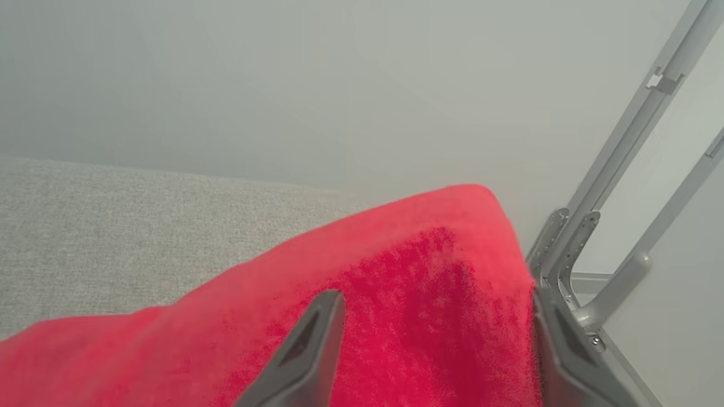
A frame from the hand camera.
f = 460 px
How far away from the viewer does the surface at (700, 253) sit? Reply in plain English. Relative to the camera, the surface at (700, 253) sits at a depth of 61.7 cm.
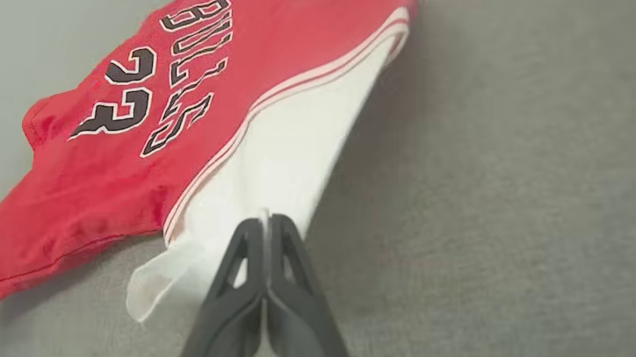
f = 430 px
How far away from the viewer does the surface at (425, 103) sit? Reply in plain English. Relative to the camera, the surface at (425, 103) sits at a depth of 19.1 cm.
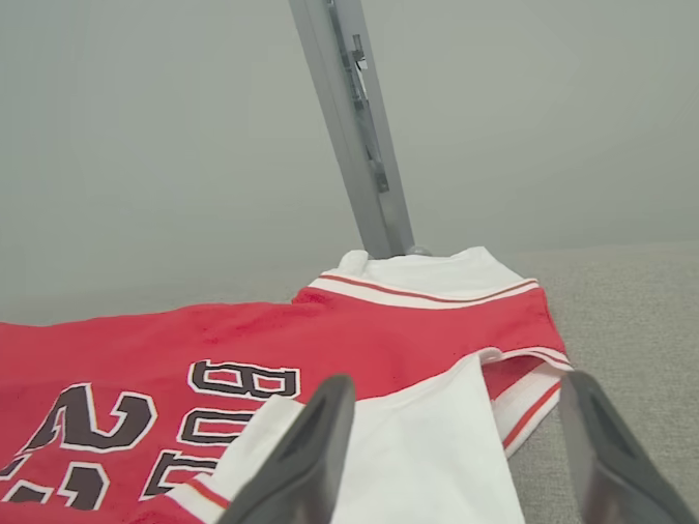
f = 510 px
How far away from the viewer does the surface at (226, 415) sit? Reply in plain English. Relative to the camera, the surface at (226, 415) sits at a depth of 27.0 cm.
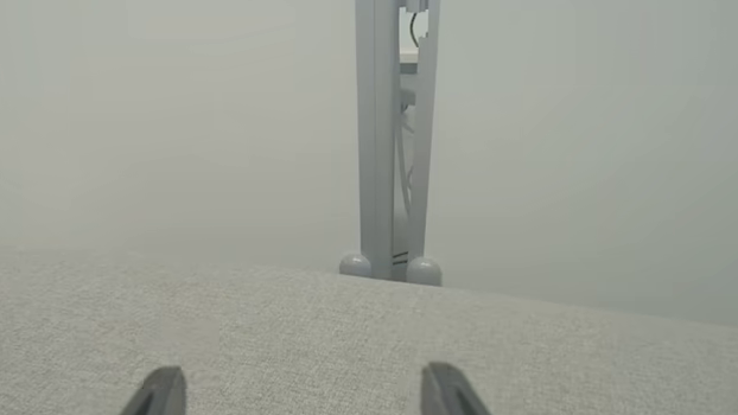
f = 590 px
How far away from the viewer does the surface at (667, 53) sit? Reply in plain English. Relative to the camera, the surface at (667, 53) sits at a depth of 54.9 cm.
